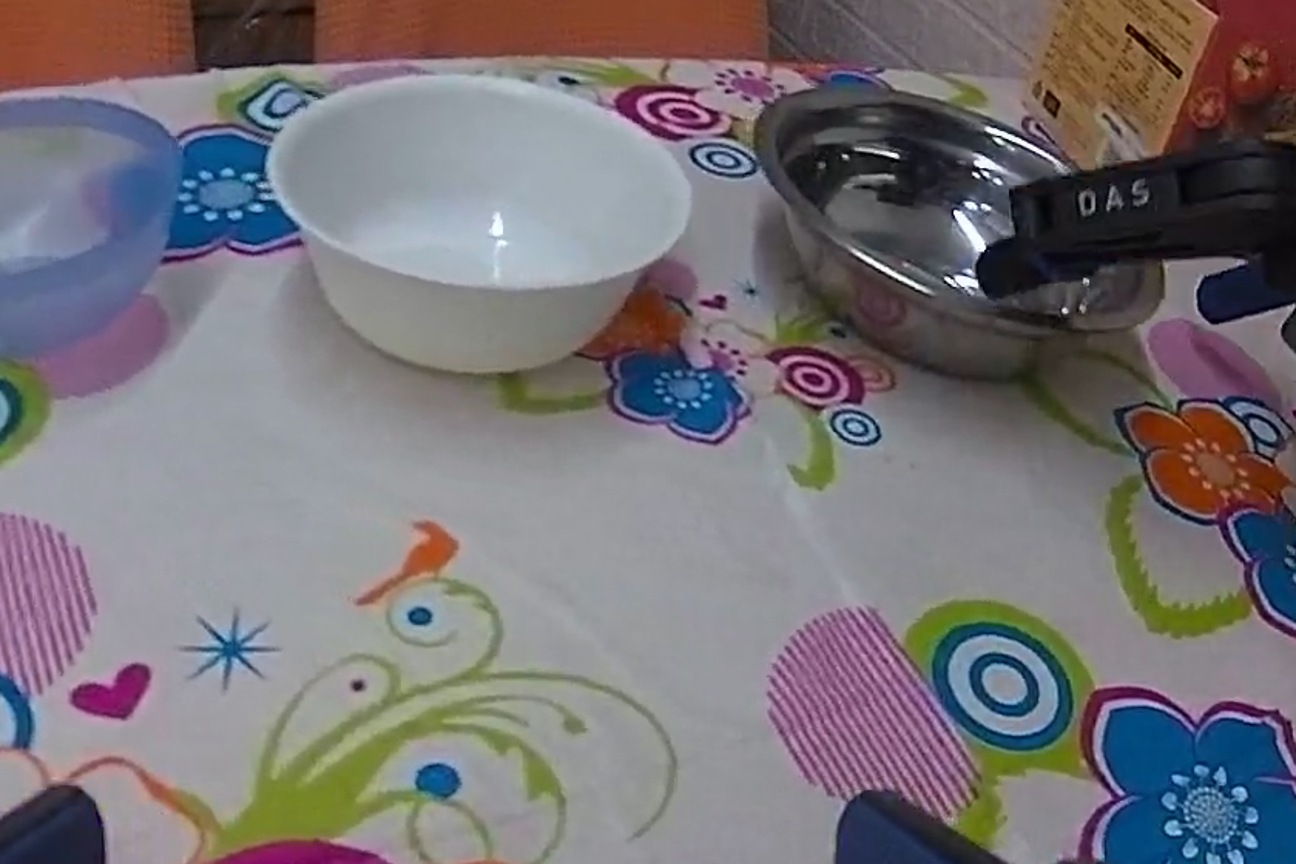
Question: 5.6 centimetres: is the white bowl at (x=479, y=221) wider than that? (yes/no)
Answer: yes

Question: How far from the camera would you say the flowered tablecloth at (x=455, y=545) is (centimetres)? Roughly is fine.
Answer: Roughly 27 centimetres from the viewpoint.

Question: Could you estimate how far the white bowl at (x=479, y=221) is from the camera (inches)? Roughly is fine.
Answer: The camera is 14 inches from the white bowl at (x=479, y=221).

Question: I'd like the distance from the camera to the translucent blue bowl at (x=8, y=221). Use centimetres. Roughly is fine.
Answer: About 32 centimetres from the camera.

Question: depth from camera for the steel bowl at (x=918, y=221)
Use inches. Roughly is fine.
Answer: The camera is 15 inches from the steel bowl at (x=918, y=221).

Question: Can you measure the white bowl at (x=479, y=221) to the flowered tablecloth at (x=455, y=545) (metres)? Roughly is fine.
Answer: Straight line: 0.13 metres.

